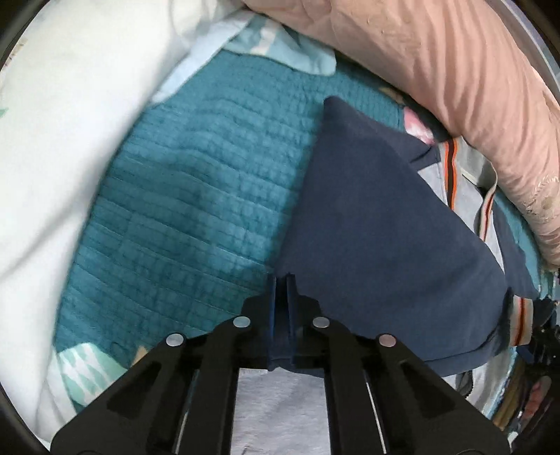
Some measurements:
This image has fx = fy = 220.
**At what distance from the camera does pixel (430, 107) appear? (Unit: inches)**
approx. 7.5in

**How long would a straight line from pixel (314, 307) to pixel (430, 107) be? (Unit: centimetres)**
approx. 26.9cm

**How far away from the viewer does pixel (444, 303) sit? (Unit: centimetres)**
approx. 14.7cm

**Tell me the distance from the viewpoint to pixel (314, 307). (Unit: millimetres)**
approx. 91mm

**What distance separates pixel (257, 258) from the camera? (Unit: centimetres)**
approx. 14.7cm

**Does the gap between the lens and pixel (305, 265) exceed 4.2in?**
yes

